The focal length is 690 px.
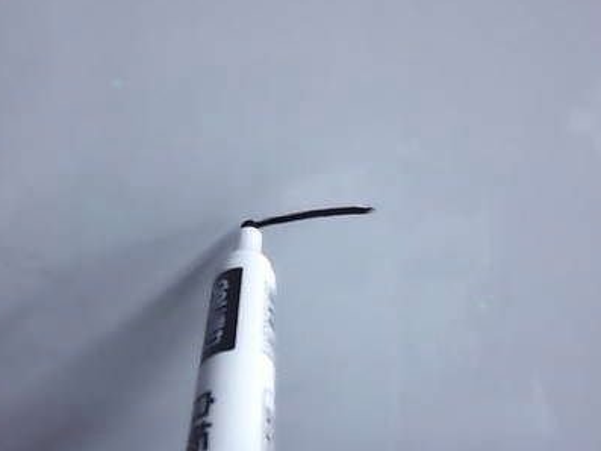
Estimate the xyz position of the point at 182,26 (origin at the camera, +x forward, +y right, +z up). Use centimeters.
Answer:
(18.1, -3.1, 5.2)

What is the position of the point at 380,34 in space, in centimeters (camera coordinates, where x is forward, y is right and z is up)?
(17.5, 2.0, 4.8)

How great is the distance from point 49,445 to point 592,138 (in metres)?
0.18

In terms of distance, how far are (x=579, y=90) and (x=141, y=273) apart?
0.419 ft

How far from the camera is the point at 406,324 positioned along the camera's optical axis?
0.20m

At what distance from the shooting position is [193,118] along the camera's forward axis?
0.614ft

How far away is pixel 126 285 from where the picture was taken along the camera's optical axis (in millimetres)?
202

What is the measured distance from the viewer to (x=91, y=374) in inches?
8.29

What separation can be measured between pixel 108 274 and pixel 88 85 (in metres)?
0.06

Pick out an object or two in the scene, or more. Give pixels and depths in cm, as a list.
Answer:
- short black curved stroke (336, 211): 18.9 cm
- whiteboard (518, 99): 17.5 cm
- marker pen (233, 373): 12.1 cm

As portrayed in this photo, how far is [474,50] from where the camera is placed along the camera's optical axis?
0.567 ft

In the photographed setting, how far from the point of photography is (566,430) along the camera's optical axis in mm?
204

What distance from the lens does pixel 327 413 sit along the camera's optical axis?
0.21m

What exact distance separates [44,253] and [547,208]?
0.465 feet

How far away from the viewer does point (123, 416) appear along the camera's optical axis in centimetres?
21.4
